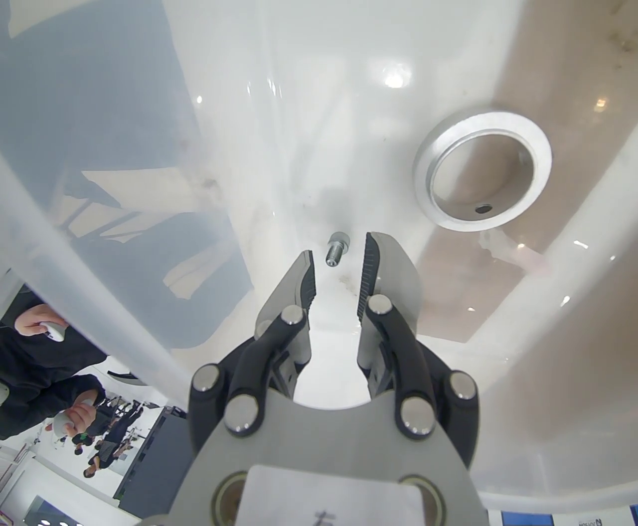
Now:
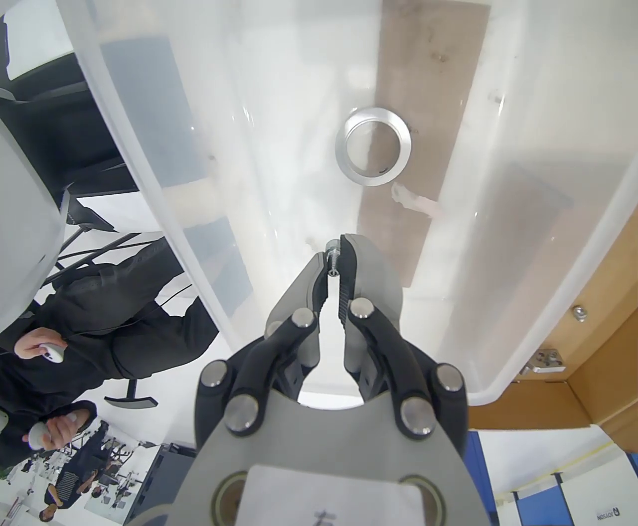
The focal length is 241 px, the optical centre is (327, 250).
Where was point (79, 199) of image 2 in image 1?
[83, 172]
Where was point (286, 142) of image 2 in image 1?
[334, 150]
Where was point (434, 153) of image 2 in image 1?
[566, 189]
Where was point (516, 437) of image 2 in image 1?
hidden
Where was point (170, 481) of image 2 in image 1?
[170, 442]
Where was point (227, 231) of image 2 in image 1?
[236, 256]
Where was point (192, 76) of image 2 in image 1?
[190, 31]
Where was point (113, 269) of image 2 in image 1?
[119, 247]
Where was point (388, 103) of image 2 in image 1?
[518, 105]
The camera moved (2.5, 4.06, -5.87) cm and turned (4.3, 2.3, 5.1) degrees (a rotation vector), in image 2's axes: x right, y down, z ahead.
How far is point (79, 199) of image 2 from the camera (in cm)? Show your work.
In image 1: (83, 172)
Lens distortion: too large to triangulate
Depth ≈ 62.6 cm
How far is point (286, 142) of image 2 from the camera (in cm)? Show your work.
In image 1: (334, 150)
Lens distortion: small
Without the rotation = (334, 150) rotated by (-4.3, -2.3, -5.1) degrees = (316, 171)
Disparity in x = 316 - 286 = 30 px
Pixels from centre = 316 - 327 = -11 px
Depth = (focal length * move right - pixels from centre * move ahead) / disparity = (241 * 2.5 - (-11) * (-5.87)) / 30 = (602.5 - 64.57) / 30 = 537.93 / 30 = 17.9 cm
